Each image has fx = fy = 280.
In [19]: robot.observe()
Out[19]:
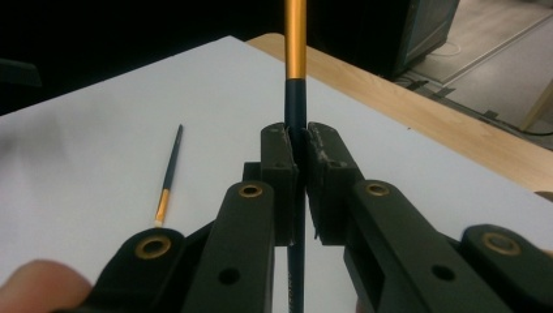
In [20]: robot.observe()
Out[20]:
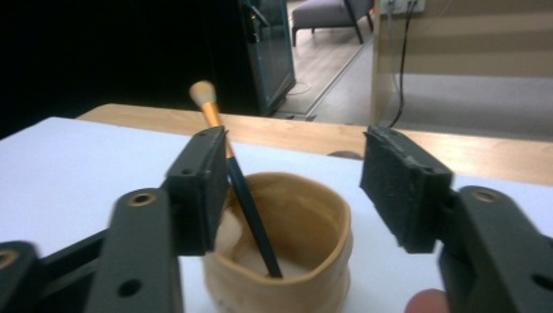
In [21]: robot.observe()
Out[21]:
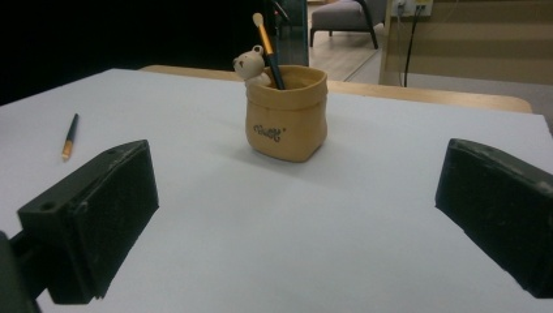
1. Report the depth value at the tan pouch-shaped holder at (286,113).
25.5 cm
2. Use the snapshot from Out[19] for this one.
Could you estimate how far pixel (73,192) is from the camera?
30.2 cm
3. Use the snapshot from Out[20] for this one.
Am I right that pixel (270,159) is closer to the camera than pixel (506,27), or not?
Yes
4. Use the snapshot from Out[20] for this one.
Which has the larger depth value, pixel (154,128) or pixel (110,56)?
Pixel (110,56)
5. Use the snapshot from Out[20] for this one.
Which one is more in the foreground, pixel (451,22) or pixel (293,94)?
Pixel (451,22)
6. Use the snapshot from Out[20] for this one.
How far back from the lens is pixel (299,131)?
39.4 cm
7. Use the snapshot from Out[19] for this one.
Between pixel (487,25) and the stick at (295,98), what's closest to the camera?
The stick at (295,98)
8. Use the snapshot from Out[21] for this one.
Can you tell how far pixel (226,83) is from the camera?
51.6 cm
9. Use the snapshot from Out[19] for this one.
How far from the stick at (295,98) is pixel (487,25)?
275.2 cm
